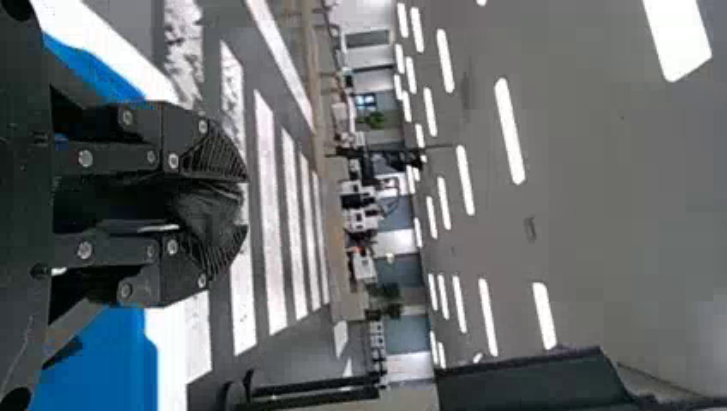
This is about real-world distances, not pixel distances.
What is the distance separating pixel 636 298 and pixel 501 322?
10.434 feet

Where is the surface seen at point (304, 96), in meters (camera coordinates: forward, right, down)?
(6.621, -1.073, -1.912)

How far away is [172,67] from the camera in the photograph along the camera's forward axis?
2089 mm

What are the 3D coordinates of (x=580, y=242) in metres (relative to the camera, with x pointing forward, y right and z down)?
(3.113, 1.822, 0.329)

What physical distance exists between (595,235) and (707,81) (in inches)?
54.31

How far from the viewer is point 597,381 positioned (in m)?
1.435

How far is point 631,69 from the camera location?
2.288 m

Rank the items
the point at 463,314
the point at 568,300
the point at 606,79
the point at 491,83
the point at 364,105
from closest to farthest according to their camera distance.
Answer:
the point at 606,79 < the point at 568,300 < the point at 491,83 < the point at 463,314 < the point at 364,105

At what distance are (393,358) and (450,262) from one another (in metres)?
5.246

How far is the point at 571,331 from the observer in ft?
11.315

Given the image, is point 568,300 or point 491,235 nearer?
point 568,300

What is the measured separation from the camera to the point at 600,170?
272.0cm

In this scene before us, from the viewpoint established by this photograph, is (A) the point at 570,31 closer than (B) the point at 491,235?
Yes

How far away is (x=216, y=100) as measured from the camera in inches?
103.94

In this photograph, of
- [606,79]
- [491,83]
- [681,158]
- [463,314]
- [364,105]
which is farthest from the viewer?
[364,105]

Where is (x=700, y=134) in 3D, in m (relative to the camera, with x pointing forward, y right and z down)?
(1.877, 1.714, -0.354)

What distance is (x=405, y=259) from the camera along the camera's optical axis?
12.378 meters

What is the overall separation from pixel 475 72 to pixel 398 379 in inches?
409.13

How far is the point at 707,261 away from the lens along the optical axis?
1931mm

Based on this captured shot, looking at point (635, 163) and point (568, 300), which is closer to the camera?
point (635, 163)

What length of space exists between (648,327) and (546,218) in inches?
56.53

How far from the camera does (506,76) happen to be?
419.1 centimetres

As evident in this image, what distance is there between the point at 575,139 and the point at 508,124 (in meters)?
1.385
